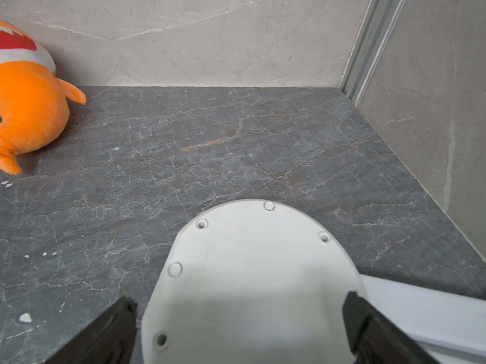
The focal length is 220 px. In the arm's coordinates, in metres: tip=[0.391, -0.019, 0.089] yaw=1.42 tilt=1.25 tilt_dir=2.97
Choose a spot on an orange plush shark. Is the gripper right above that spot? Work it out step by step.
Orange plush shark: at (0, 69)
Going straight down, the gripper lands at: (243, 323)
Gap right in the picture ≈ -0.273 m
Gap up in the picture ≈ 0.218 m
Picture right, in the arm's axes = (cos(yaw), sin(yaw)) = (cos(1.42), sin(1.42)) = (0.150, 0.989)
Picture up, in the arm's axes = (-sin(yaw), cos(yaw)) = (-0.989, 0.150)
Move = gap right × picture right + gap up × picture up = -0.273 × (0.150, 0.989) + 0.218 × (-0.989, 0.150) = (-0.257, -0.237) m
Target = tip + move = (0.391, -0.019) + (-0.257, -0.237) = (0.134, -0.256) m
Length of the move = √((-0.257)² + (-0.237)²) = 0.350 m
Lined up (within 0.02 m)? 0.350 ≥ 0.02, so no
